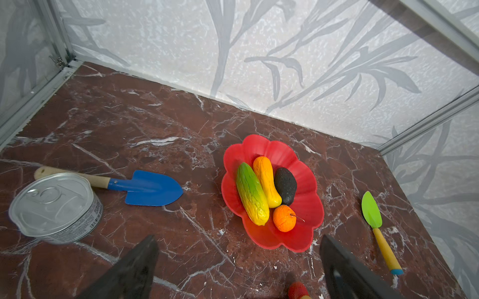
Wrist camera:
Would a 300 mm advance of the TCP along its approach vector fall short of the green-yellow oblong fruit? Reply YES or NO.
NO
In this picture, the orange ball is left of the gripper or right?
Right
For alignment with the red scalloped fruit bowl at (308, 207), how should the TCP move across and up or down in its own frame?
170 mm right, then 209 mm down
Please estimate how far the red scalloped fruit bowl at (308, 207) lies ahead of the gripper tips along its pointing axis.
Around 237 mm
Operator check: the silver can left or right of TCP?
Left
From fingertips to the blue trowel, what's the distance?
Around 276 mm
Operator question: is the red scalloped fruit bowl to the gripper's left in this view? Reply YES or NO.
NO
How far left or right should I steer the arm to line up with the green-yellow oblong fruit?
32 mm right
